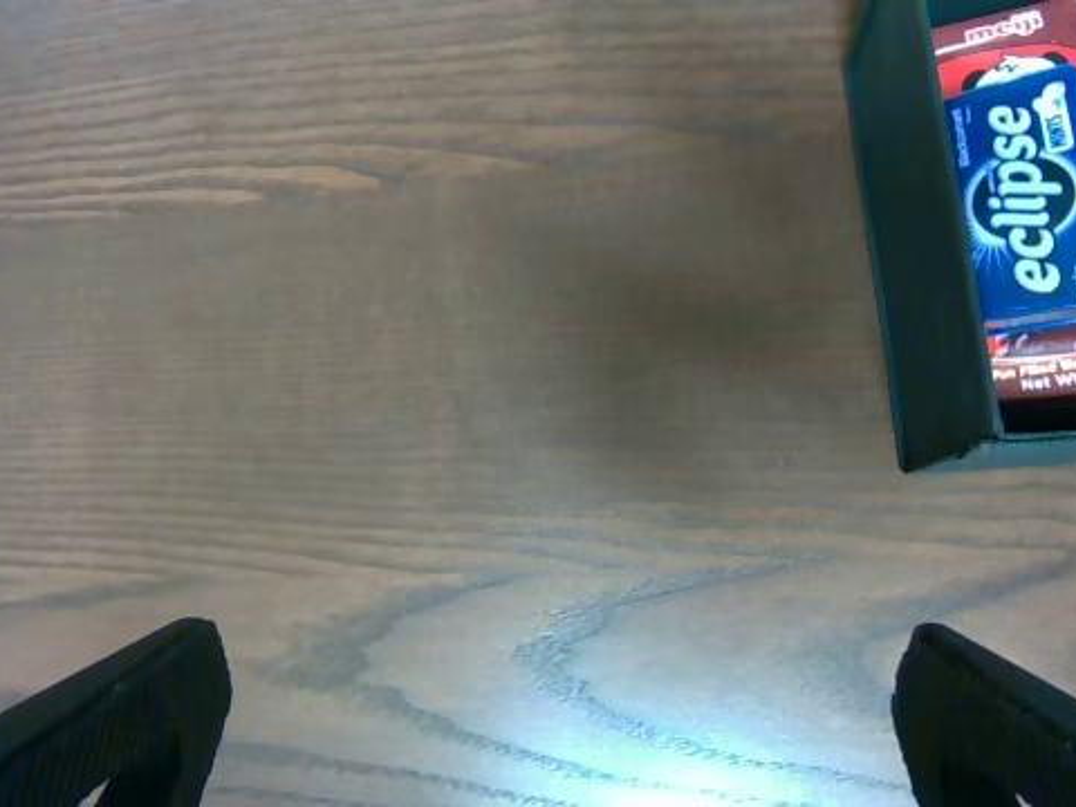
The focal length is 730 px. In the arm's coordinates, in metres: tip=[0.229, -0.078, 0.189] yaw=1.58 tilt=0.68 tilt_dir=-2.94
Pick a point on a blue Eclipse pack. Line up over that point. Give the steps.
Blue Eclipse pack: at (1050, 288)
Where the gripper would land: (626, 594)
Gap right in the image ≈ 0.128 m
Gap up in the image ≈ 0.092 m
Image right, in the arm's axes = (cos(yaw), sin(yaw)) = (cos(1.58), sin(1.58)) = (-0.009, 1.000)
Image up, in the arm's axes = (-sin(yaw), cos(yaw)) = (-1.000, -0.009)
Move = gap right · image right + gap up · image up = 0.128 · (-0.009, 1.000) + 0.092 · (-1.000, -0.009) = (-0.093, 0.127) m
Goal = tip + move = (0.229, -0.078) + (-0.093, 0.127) = (0.136, 0.049) m
Distance to move = √((-0.093)² + 0.127²) = 0.157 m
Lined up already (within 0.02 m)? 0.157 ≥ 0.02, so no
